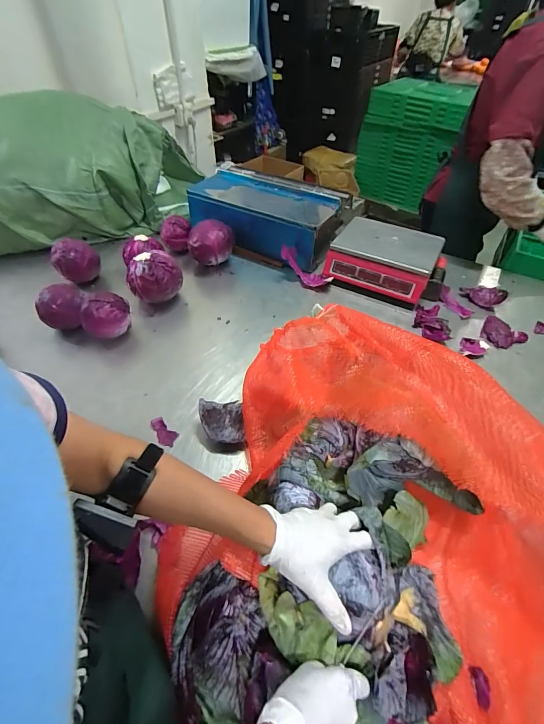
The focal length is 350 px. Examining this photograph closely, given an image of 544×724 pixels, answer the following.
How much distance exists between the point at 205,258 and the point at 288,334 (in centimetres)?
48.6

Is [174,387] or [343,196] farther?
[343,196]

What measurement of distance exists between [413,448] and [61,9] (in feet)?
6.411

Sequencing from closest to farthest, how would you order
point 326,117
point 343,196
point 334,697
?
point 334,697 → point 343,196 → point 326,117

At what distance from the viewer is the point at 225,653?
470mm

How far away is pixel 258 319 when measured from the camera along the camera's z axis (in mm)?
966

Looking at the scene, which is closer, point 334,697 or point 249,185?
point 334,697

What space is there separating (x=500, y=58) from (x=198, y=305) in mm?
1105

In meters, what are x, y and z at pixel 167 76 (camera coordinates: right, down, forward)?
(-0.440, -1.206, 1.435)

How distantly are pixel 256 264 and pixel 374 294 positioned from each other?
392 mm

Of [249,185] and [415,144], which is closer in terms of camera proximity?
[249,185]

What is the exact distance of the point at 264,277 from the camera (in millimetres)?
1088

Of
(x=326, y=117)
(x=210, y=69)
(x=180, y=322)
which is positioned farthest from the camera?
(x=326, y=117)

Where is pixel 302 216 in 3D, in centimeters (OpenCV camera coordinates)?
(8.9, -43.1, 101.9)

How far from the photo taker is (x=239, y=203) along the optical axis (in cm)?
107.1

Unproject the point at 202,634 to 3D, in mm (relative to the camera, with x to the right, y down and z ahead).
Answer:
(-94, 370, 479)

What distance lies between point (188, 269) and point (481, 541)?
1.005 m

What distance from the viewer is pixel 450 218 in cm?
131.9

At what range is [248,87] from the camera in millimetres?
2012

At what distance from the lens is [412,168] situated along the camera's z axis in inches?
74.66

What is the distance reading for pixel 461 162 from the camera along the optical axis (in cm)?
111.5

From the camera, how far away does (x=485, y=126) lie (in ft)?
3.295

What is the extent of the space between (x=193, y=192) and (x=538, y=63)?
3.243ft
